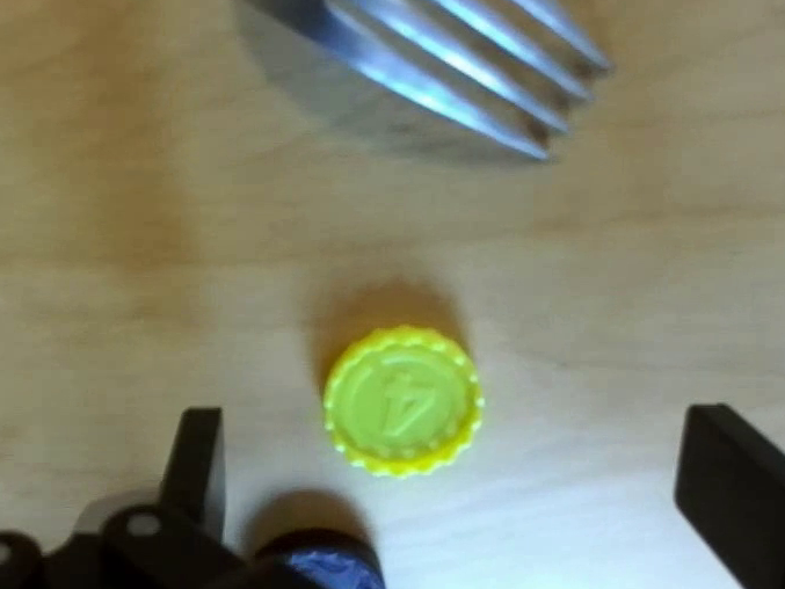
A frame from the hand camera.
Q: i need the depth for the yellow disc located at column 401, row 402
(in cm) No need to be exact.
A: 17
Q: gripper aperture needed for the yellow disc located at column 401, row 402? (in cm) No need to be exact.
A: 3
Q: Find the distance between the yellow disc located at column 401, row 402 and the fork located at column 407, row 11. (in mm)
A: 74
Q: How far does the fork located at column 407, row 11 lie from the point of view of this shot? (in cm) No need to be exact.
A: 13
